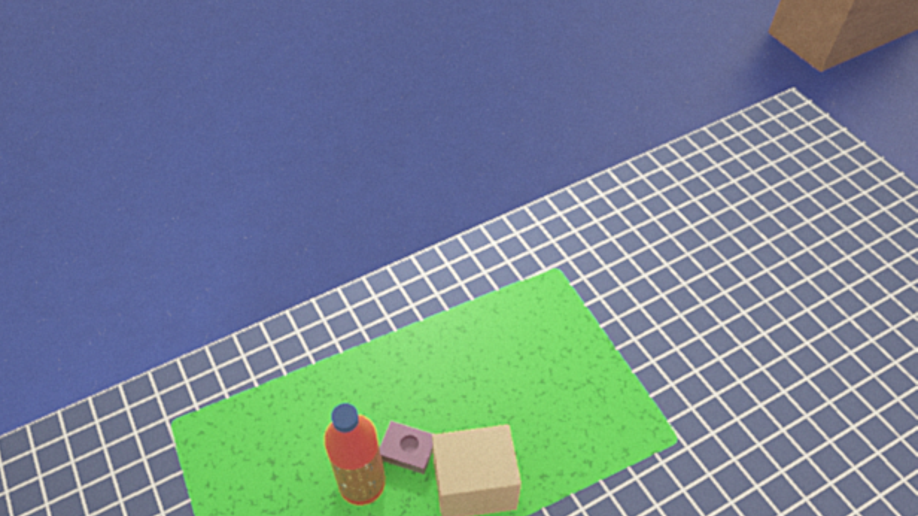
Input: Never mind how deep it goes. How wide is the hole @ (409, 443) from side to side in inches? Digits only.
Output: 1
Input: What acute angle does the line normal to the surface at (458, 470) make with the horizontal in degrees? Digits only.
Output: 90
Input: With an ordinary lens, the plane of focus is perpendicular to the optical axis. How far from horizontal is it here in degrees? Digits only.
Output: 38
